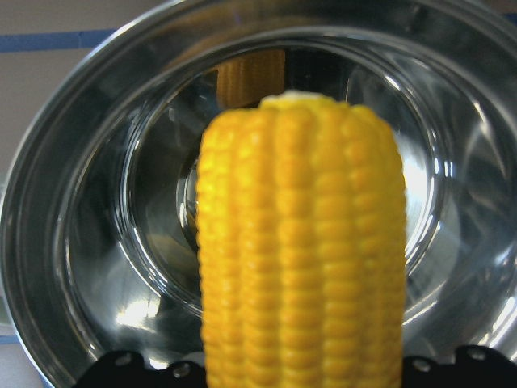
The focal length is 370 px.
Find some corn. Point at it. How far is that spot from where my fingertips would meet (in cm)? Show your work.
Where the fingertips would meet: at (289, 329), depth ≈ 16.0 cm
Corn: at (300, 187), depth ≈ 8.3 cm
Ahead = object depth - fingertip depth = 8.3 - 16.0 = -7.7 cm
Right of the fingertips ≈ -0.3 cm
Down from the fingertips ≈ -6.0 cm
Total distance = sqrt(ahead^2 + right^2 + down^2) = sqrt((-7.7)^2 + (-0.3)^2 + (-6.0)^2) = 9.8 cm
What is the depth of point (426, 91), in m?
0.195
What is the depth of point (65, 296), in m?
0.163
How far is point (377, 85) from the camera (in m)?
0.212
